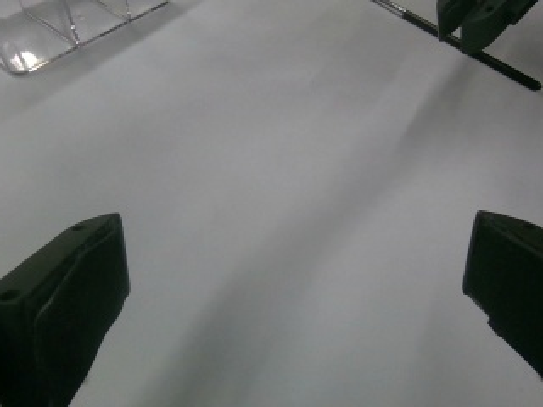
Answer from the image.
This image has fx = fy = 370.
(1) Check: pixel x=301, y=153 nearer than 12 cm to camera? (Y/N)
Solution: N
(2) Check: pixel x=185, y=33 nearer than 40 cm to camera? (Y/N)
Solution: Y
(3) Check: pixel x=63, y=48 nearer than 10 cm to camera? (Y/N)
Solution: N
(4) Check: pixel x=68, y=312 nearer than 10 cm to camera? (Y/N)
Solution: Y
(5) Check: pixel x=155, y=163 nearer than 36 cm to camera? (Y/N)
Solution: Y
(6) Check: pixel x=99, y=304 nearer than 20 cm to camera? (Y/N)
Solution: Y
